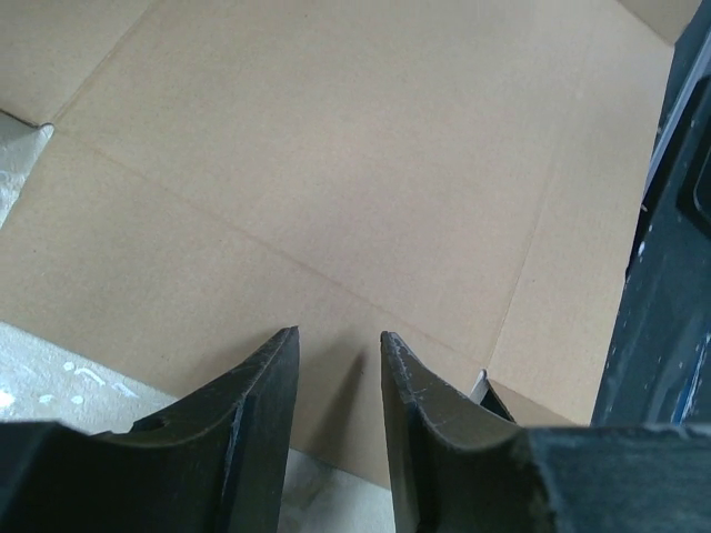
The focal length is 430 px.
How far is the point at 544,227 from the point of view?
0.690ft

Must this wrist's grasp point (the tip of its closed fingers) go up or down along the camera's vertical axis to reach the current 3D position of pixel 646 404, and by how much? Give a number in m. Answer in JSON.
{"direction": "down", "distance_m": 0.042}

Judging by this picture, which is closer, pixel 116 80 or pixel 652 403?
pixel 116 80

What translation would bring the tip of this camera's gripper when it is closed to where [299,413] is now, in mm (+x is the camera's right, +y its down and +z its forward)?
(-14, 25, 1)

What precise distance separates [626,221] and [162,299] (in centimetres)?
23.1

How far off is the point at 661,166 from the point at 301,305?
0.797 feet

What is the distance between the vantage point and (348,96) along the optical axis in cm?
18.3

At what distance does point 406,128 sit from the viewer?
0.630ft

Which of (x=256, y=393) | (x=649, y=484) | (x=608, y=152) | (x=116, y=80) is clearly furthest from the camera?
(x=608, y=152)

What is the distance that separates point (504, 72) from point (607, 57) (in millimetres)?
89

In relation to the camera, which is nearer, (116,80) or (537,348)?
(116,80)

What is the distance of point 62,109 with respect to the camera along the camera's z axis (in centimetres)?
14.1

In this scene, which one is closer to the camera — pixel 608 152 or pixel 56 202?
pixel 56 202

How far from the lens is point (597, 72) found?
0.839 feet

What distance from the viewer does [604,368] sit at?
8.15 inches

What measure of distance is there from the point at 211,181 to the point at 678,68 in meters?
0.319

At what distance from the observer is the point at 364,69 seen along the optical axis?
0.189 meters

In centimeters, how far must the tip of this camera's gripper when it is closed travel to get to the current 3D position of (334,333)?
1.1

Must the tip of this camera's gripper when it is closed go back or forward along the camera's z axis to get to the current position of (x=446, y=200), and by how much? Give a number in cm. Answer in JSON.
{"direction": "forward", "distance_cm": 4.4}

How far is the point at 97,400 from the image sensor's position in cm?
12.7

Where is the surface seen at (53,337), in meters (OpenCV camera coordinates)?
(-0.091, 0.020, 0.126)

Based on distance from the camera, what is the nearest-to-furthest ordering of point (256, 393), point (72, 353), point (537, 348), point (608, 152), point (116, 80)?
point (256, 393) → point (72, 353) → point (116, 80) → point (537, 348) → point (608, 152)

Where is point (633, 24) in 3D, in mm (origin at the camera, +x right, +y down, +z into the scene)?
(175, -159, 277)

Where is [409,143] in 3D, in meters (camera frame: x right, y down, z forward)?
(0.021, -0.056, 0.191)

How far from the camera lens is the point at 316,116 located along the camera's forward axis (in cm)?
17.5

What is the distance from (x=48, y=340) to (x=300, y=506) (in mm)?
95

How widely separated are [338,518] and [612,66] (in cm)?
28.9
